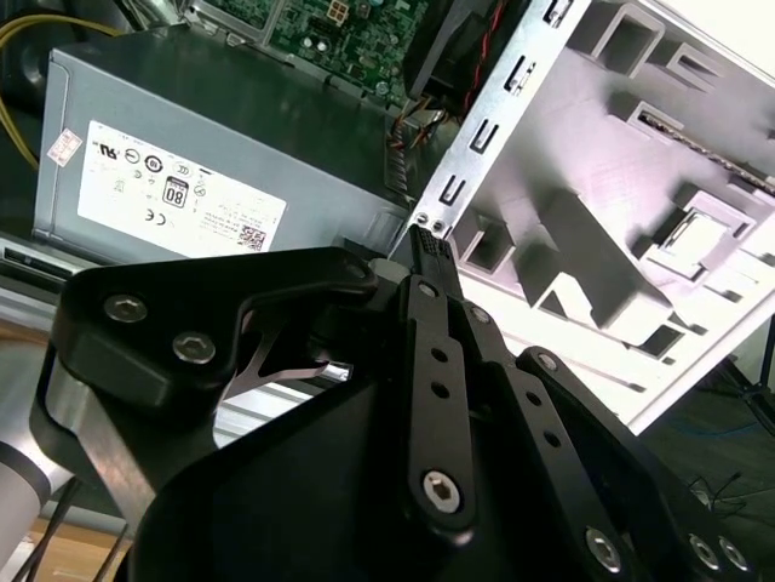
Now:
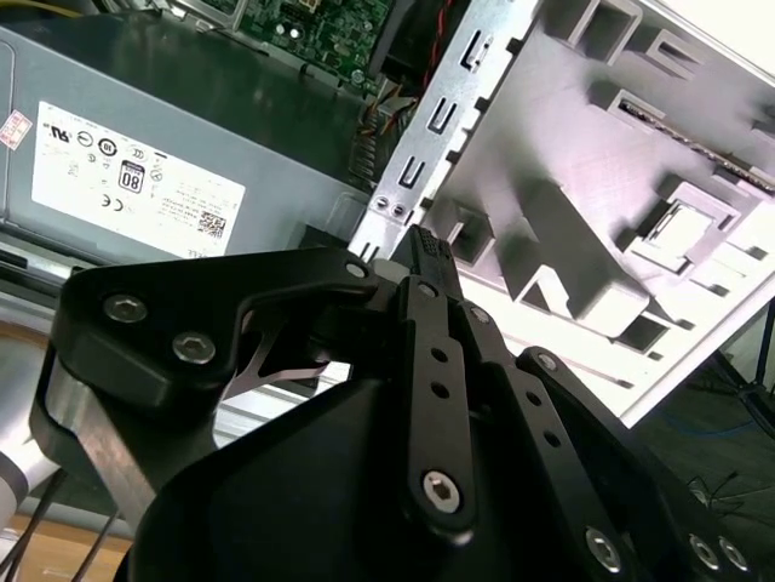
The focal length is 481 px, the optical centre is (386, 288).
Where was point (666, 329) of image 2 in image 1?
[681, 334]
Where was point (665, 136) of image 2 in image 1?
[683, 146]
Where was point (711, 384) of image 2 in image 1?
[714, 386]
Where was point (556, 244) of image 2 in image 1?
[574, 251]
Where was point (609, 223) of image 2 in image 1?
[626, 231]
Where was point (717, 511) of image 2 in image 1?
[720, 511]
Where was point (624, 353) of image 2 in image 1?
[639, 358]
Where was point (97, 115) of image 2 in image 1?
[145, 133]
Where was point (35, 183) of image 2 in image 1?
[82, 198]
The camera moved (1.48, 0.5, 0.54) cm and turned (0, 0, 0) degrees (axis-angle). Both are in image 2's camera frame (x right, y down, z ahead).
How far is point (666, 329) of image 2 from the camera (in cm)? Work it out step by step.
Match in image 1: (681, 334)
Lens distortion: small
Without the rotation = (681, 334) rotated by (0, 0, 0) degrees = (681, 334)
Parallax in x = 681 − 666 = 15 px
Pixels from centre = 681 − 386 = 295 px
Depth = (focal length × move right − pixels from centre × move ahead) / parallax = (481 × 1.48 − 295 × 0.54) / 15 = (711.88 − 159.3) / 15 = 552.58 / 15 = 36.8 cm
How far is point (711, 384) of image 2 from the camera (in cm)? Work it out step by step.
Match in image 1: (714, 386)
Lens distortion: small
Without the rotation = (714, 386) rotated by (0, 0, 0) degrees = (714, 386)
Parallax in x = 714 − 711 = 3 px, too small to triangulate
Depth by eye ≈ 157.6 cm
